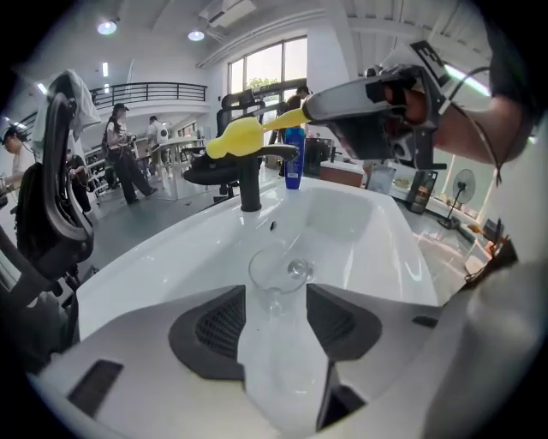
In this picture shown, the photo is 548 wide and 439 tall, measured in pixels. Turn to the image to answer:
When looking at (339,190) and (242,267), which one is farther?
(339,190)

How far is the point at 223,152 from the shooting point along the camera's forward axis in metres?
0.106

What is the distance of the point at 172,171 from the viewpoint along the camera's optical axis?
4.476 feet

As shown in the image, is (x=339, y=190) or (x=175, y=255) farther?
(x=339, y=190)

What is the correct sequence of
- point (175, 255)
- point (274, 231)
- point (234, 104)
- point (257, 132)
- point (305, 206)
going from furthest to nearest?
point (234, 104)
point (305, 206)
point (274, 231)
point (175, 255)
point (257, 132)

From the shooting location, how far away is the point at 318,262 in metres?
0.301

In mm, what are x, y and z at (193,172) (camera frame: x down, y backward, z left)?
(-345, -834, 617)

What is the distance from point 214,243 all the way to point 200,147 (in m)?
1.171

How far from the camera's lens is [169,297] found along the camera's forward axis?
0.104 metres

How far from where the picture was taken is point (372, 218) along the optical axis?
1.028ft

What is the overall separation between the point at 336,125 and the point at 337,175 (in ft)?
3.868

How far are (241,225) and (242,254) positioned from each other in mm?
59

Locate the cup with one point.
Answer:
[279,274]

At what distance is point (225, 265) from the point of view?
0.162m

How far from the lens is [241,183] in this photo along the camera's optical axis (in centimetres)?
23.8

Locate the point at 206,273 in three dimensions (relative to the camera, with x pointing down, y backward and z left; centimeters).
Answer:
(6.8, -14.3, 8.7)

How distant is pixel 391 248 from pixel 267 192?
326 mm

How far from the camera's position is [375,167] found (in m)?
2.218
